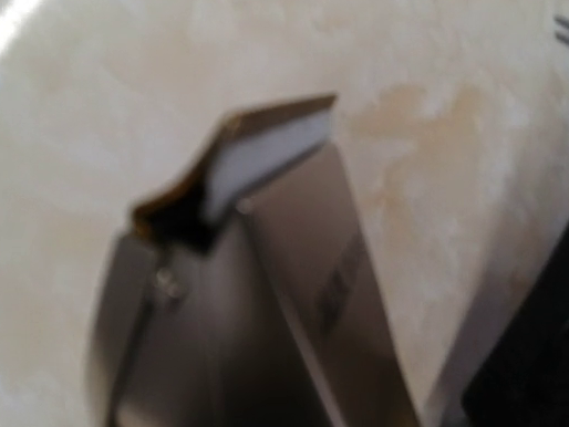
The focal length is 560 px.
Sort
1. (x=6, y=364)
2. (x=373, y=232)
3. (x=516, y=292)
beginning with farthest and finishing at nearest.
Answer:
(x=516, y=292) → (x=373, y=232) → (x=6, y=364)

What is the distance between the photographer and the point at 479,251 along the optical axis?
164 mm

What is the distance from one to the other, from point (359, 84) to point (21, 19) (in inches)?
3.39

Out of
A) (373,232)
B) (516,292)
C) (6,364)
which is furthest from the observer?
(516,292)

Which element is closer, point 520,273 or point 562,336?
point 562,336

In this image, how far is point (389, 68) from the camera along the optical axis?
154 millimetres

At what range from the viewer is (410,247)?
0.504ft

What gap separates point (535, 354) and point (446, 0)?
10.9 cm

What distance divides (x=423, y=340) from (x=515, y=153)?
2.66 inches

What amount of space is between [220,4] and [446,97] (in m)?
0.071

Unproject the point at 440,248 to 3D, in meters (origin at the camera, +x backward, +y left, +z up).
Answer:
(-0.158, -0.044, -0.010)

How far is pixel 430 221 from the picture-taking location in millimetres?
157

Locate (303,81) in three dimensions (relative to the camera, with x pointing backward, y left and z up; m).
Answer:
(-0.143, -0.005, 0.034)

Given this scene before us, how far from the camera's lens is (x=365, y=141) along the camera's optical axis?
15.0 cm

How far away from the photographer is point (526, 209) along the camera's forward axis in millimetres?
173

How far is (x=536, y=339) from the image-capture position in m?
0.114

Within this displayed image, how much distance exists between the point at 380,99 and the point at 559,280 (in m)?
0.069

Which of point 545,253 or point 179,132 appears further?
point 545,253

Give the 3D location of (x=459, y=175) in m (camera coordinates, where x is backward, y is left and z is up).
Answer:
(-0.162, -0.052, 0.011)

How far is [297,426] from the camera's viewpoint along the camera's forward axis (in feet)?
0.166

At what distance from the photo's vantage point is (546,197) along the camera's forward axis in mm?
178

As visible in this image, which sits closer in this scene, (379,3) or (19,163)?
(19,163)

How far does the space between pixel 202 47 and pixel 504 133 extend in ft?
0.322
